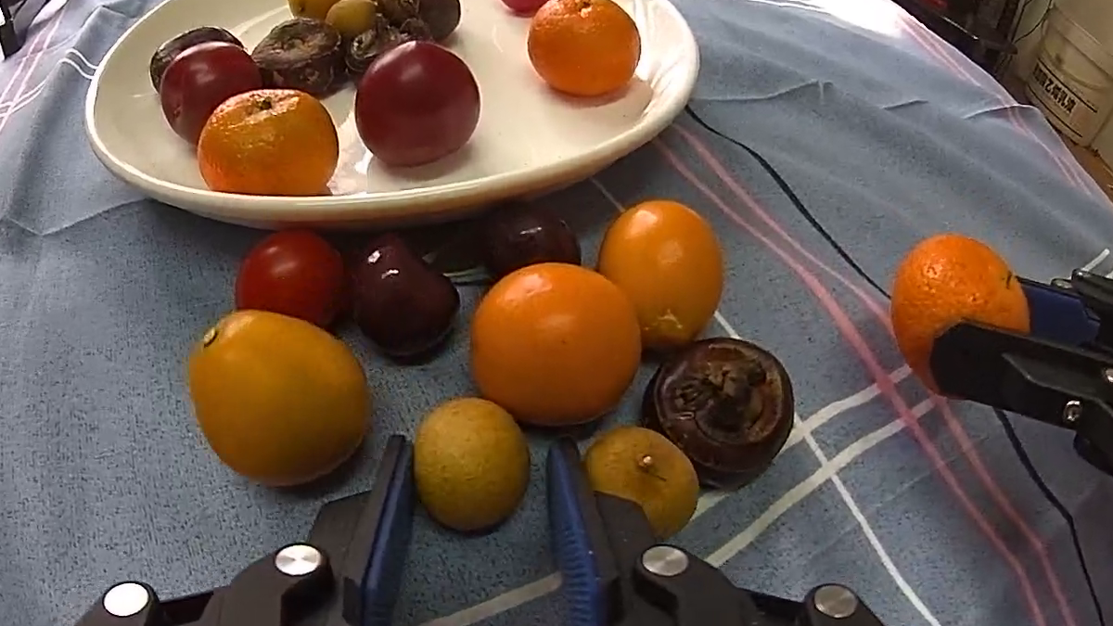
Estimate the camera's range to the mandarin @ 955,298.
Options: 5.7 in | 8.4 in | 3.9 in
3.9 in
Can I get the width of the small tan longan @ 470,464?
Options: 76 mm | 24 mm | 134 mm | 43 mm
24 mm
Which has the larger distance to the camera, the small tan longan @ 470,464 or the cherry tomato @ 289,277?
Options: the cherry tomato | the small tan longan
the cherry tomato
